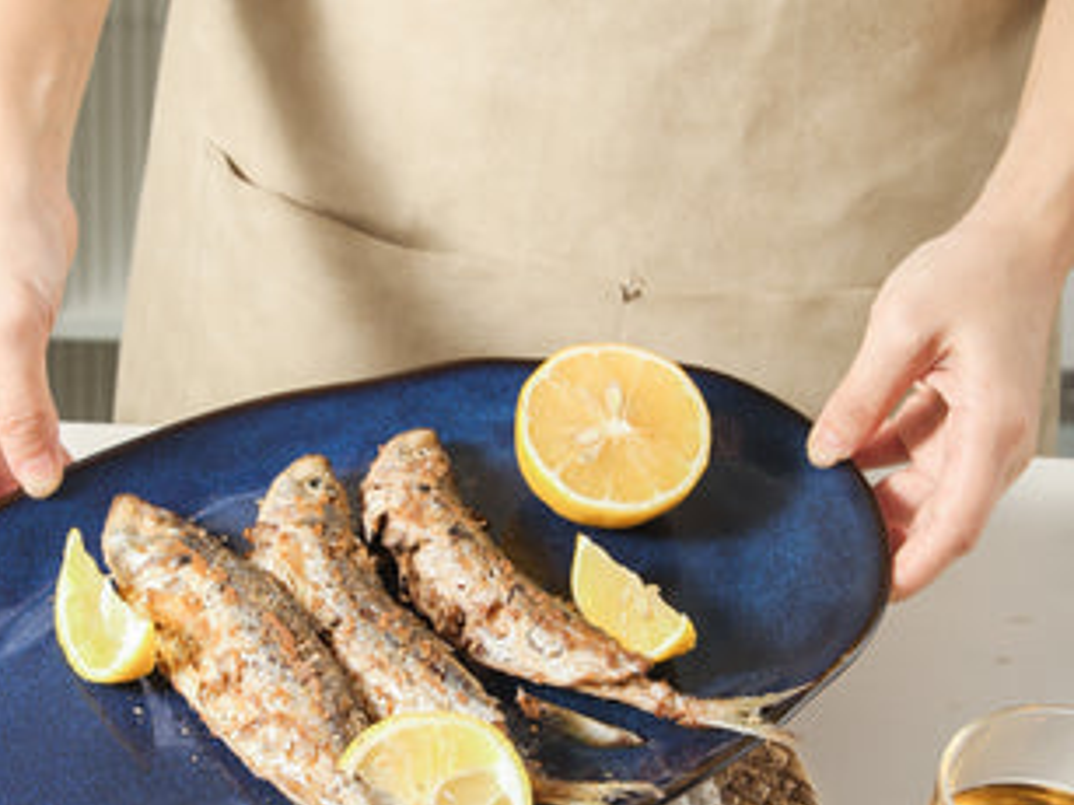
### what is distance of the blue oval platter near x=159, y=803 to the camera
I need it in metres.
0.903 meters.

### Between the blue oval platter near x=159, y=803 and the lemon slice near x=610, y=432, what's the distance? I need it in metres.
0.218 meters.

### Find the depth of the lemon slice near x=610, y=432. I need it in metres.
1.005 meters.

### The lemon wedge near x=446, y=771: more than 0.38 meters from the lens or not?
Yes.

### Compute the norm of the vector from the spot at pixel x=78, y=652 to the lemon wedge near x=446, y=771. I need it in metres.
0.133 meters.

